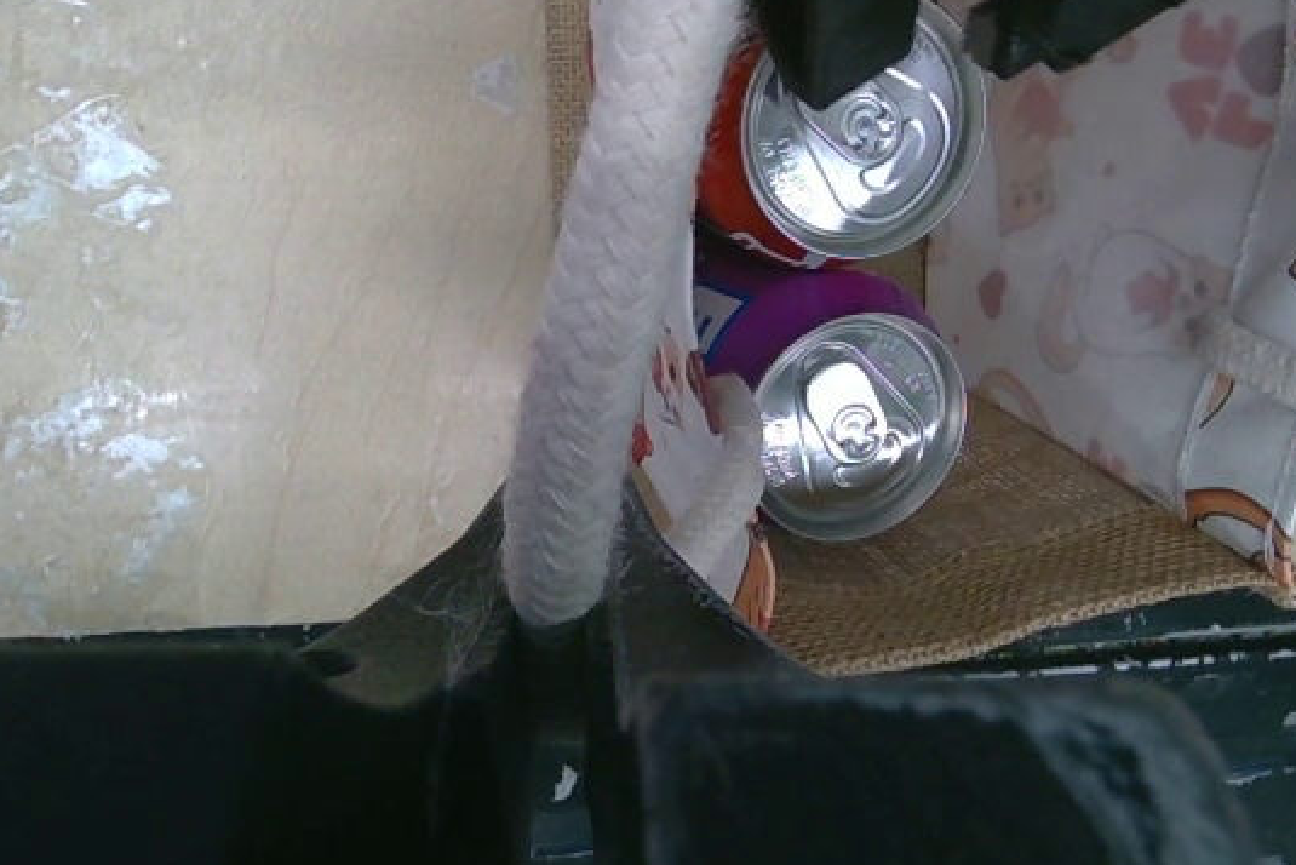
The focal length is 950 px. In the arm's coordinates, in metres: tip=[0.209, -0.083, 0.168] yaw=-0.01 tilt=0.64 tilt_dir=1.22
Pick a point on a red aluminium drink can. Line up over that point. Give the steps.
Red aluminium drink can: at (851, 180)
Going straight down, the gripper lands at: (474, 288)
Gap right in the image ≈ 0.066 m
Gap up in the image ≈ 0.043 m
Image right, in the arm's axes = (cos(yaw), sin(yaw)) = (cos(-0.01), sin(-0.01)) = (1.000, -0.010)
Image up, in the arm's axes = (-sin(yaw), cos(yaw)) = (0.010, 1.000)
Move = gap right × image right + gap up × image up = 0.066 × (1.000, -0.010) + 0.043 × (0.010, 1.000) = (0.066, 0.042) m
Goal = tip + move = (0.209, -0.083) + (0.066, 0.042) = (0.275, -0.041) m
Length of the move = √(0.066² + 0.042²) = 0.078 m
Lined up already (within 0.02 m)? 0.078 ≥ 0.02, so no
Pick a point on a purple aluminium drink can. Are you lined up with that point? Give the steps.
Purple aluminium drink can: at (841, 352)
Going straight down, the gripper lands at: (474, 288)
Gap right in the image ≈ 0.068 m
Gap up in the image ≈ 0.006 m (measured in the arm's xy plane; from this camera angle, the point appears below the landing spot)
Image right, in the arm's axes = (cos(yaw), sin(yaw)) = (cos(-0.01), sin(-0.01)) = (1.000, -0.010)
Image up, in the arm's axes = (-sin(yaw), cos(yaw)) = (0.010, 1.000)
Move = gap right × image right + gap up × image up = 0.068 × (1.000, -0.010) + 0.006 × (0.010, 1.000) = (0.068, 0.005) m
Goal = tip + move = (0.209, -0.083) + (0.068, 0.005) = (0.277, -0.078) m
Length of the move = √(0.068² + 0.005²) = 0.068 m
Lined up (within 0.02 m)? 0.068 ≥ 0.02, so no
